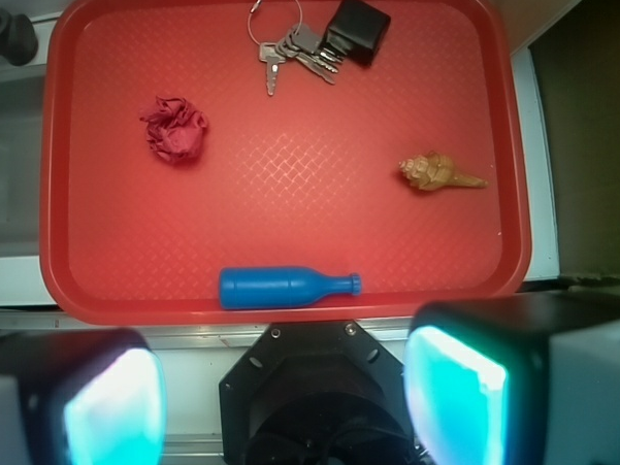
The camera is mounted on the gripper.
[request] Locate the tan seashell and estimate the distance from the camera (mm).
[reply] (439, 171), 286 mm
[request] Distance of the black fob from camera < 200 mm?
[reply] No.
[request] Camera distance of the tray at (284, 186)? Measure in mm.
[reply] 289 mm.
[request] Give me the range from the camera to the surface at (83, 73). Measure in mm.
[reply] 281 mm.
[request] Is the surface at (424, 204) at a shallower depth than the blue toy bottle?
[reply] No.
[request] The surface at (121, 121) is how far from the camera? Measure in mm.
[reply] 282 mm.
